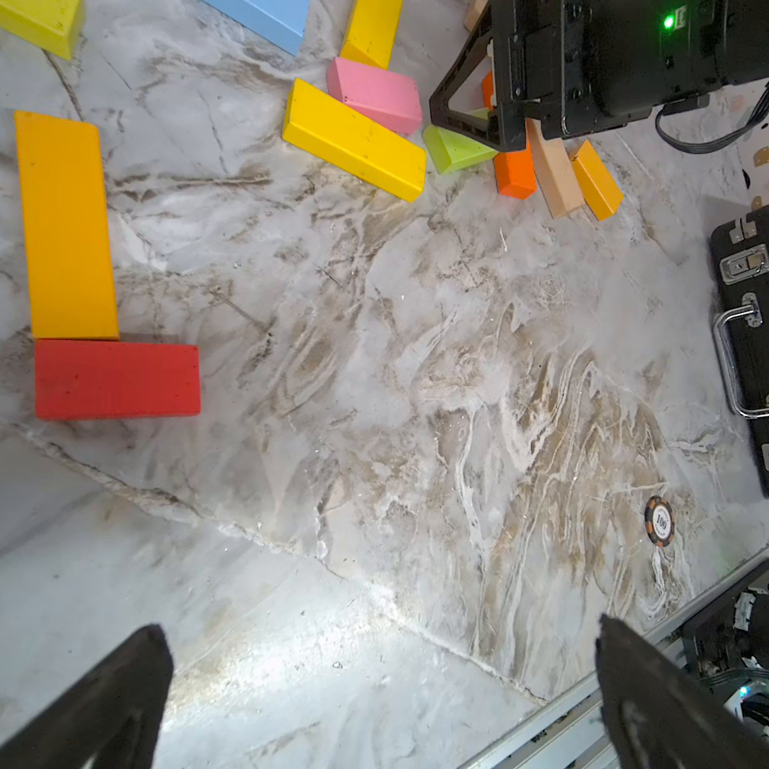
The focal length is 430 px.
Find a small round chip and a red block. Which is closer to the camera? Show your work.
Small round chip: pixel (659, 519), depth ≈ 38.3 cm
Red block: pixel (95, 380), depth ≈ 17.9 cm
Compare the depths: 17.9 < 38.3
Closer to the camera: red block
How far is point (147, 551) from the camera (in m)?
0.191
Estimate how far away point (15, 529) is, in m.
0.171
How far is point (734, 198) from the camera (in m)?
0.571
